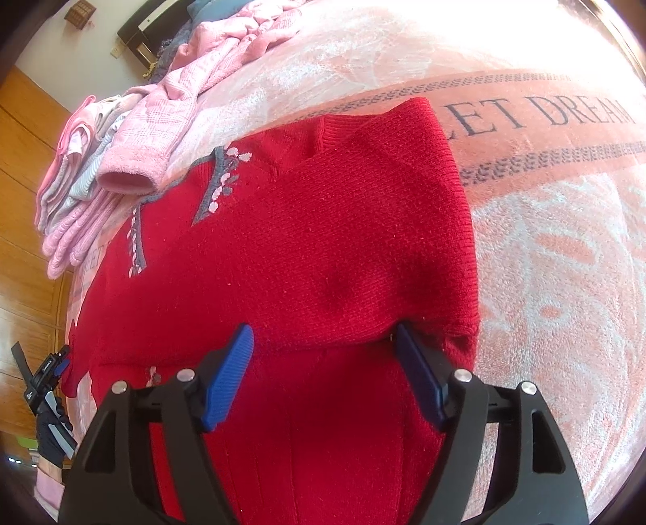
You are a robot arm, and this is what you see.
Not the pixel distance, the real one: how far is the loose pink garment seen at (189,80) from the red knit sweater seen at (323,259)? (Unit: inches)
18.1
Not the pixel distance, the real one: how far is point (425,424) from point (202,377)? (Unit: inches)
3.9
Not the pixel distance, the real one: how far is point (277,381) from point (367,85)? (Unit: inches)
10.0
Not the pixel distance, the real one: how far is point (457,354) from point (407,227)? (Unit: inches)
2.6
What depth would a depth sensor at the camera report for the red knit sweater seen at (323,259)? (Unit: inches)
5.0
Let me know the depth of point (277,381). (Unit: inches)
4.8
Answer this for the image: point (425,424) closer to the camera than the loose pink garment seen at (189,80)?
Yes.
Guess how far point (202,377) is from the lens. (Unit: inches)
2.9
